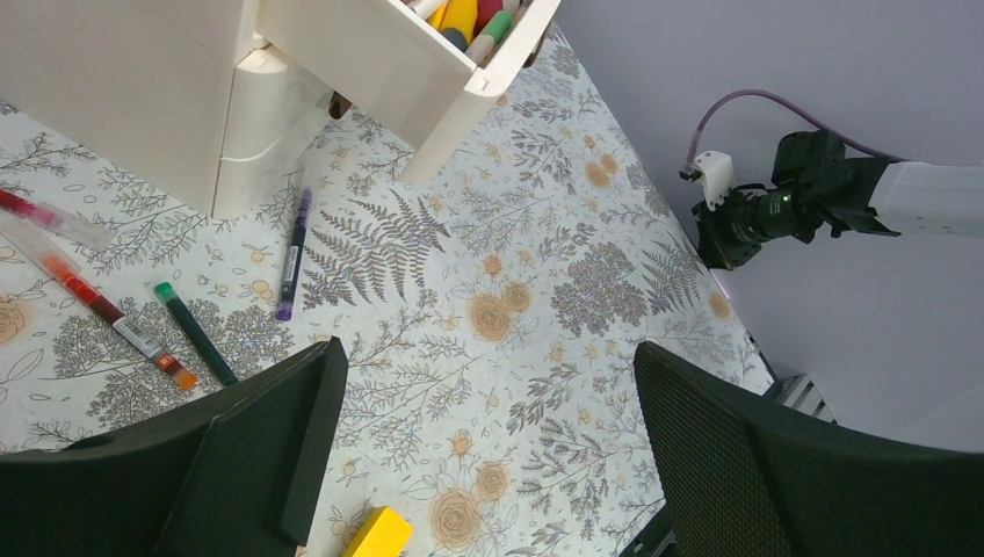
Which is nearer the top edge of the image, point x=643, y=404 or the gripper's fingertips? the gripper's fingertips
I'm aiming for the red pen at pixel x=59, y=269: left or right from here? left
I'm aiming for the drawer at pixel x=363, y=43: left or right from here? left
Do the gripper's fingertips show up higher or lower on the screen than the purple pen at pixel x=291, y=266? lower
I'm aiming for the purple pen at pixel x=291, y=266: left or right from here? left
